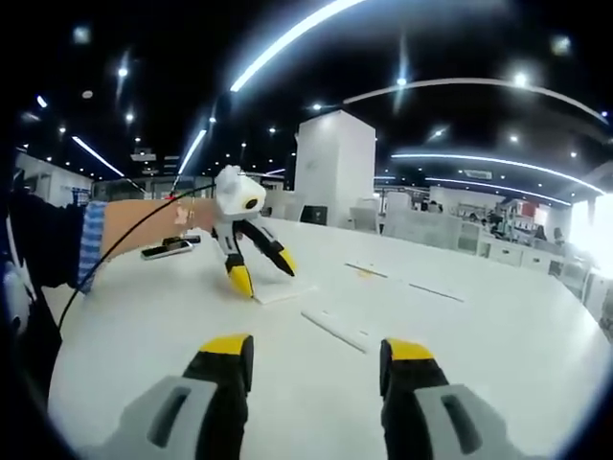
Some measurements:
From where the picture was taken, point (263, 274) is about 35.5 cm away.
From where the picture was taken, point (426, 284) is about 32.6 cm away.
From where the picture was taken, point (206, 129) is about 325.5 cm away.
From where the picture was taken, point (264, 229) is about 34.3 cm away.
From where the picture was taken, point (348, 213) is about 317.5 cm away.
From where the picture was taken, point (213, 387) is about 5.3 cm away.
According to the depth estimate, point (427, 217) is 105.2 cm from the camera.
